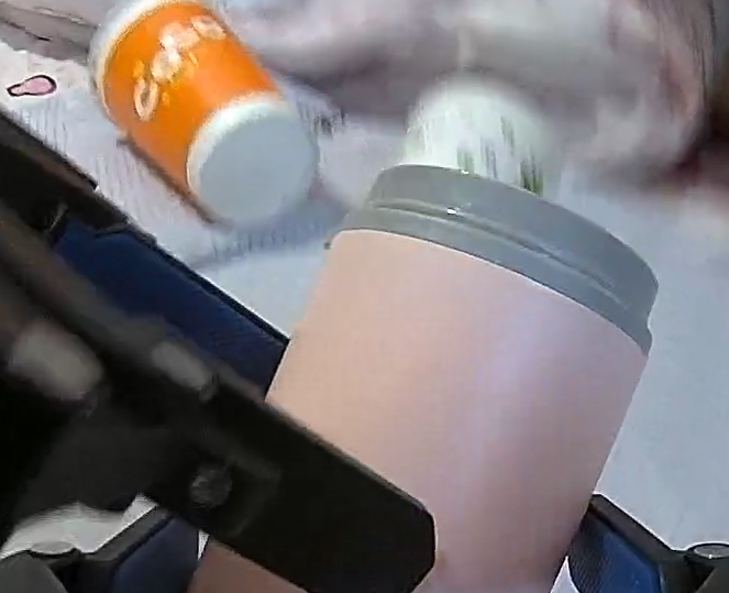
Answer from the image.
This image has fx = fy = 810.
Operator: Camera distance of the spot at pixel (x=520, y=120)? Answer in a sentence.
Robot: It's 33.6 centimetres away.
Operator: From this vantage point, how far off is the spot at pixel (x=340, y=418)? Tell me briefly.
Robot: 11.2 centimetres, roughly.
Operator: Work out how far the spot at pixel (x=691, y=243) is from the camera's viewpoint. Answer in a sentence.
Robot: I'd say 36.9 centimetres.
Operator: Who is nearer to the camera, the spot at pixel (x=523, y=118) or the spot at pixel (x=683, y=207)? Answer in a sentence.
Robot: The spot at pixel (x=523, y=118) is nearer the lens.
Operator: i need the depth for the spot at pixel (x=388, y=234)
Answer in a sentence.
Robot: The camera is 12.2 centimetres from the spot at pixel (x=388, y=234).
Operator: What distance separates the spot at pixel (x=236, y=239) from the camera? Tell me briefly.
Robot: Looks like 34.8 centimetres.
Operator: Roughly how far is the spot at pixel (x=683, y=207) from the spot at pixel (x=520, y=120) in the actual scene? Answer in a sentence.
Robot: My estimate is 14.4 centimetres.
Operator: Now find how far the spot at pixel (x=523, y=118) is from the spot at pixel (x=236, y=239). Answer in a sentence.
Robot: I get 13.2 centimetres.
